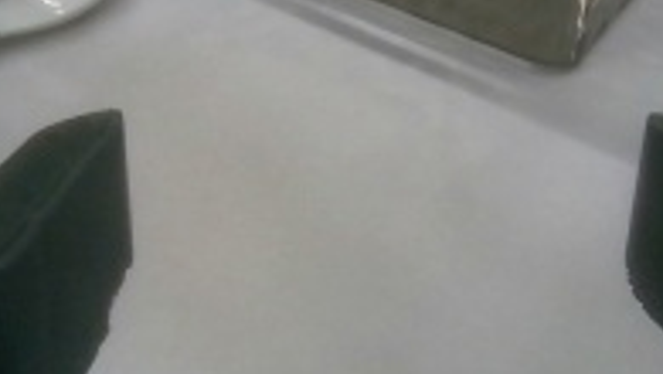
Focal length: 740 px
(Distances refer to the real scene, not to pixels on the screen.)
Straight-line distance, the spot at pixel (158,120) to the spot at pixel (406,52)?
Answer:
About 3.9 in
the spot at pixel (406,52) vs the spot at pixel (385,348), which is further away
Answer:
The spot at pixel (406,52)
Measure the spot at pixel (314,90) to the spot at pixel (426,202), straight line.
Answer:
About 2.6 in
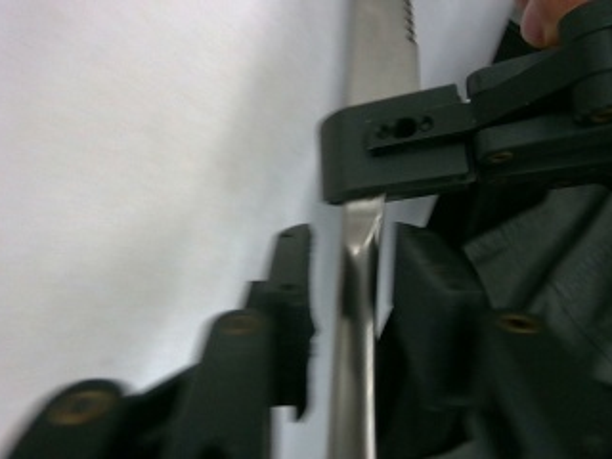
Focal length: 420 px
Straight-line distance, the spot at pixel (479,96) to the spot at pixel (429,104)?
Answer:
About 0.4 in
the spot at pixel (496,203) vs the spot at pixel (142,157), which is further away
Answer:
The spot at pixel (496,203)
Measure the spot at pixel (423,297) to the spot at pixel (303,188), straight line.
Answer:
About 3.2 in
